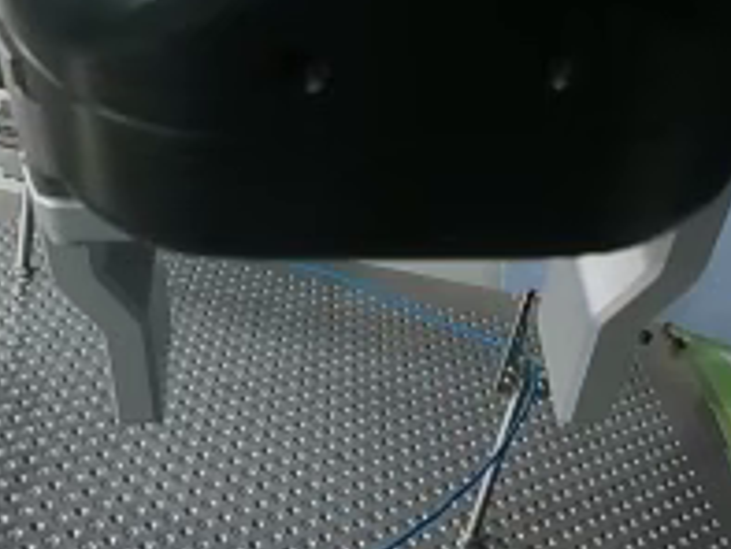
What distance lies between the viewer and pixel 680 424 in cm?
88.2

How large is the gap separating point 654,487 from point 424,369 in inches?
7.49

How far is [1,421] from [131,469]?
0.292 ft

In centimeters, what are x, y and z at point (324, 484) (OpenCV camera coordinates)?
(-2.5, 13.1, 69.5)

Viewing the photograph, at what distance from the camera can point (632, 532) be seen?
0.726m

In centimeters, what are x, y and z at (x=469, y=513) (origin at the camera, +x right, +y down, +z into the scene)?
(6.5, 15.0, 70.4)

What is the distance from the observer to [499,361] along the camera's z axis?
0.911m

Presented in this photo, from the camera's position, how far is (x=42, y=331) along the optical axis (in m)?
0.789

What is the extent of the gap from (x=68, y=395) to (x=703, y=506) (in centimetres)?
43.2

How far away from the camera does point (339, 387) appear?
2.666 ft

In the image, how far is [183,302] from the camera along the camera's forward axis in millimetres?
880

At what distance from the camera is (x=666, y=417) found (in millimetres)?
889

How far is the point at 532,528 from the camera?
703mm

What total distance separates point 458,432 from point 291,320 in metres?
0.178

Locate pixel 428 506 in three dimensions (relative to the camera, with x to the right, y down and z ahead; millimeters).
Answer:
(39, 145, 699)

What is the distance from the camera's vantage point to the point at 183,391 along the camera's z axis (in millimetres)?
758

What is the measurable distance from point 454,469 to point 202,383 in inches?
7.16

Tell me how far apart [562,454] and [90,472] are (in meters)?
0.335
